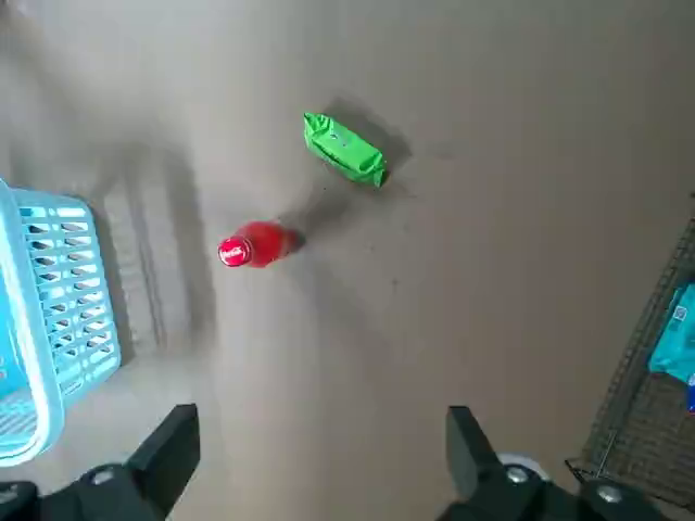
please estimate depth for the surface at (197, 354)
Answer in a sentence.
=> It's about 23.8in away.
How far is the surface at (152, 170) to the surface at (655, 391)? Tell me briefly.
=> roughly 29.1in
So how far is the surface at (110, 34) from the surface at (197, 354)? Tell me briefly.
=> Close to 17.8in.
